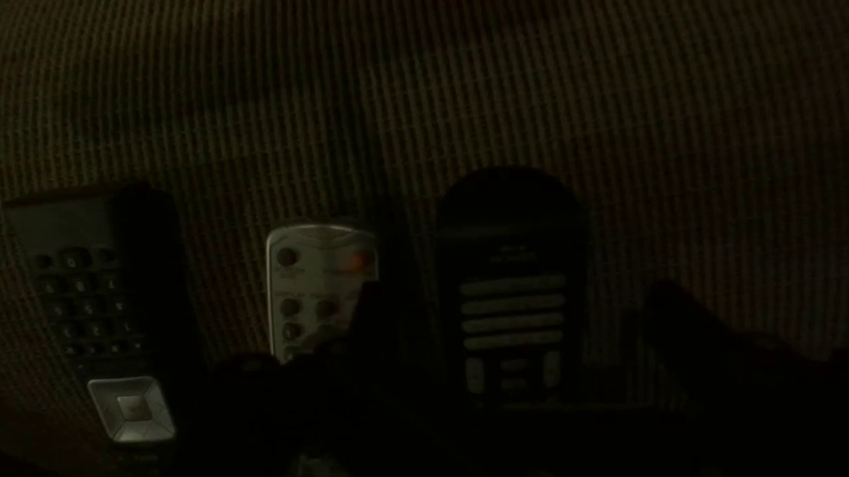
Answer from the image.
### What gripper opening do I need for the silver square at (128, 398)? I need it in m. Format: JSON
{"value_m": 0.032}

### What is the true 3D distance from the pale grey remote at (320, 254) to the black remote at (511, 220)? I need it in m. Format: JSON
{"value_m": 0.075}

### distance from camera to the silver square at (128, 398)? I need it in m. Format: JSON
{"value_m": 0.213}

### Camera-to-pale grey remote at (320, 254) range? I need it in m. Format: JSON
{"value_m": 0.191}

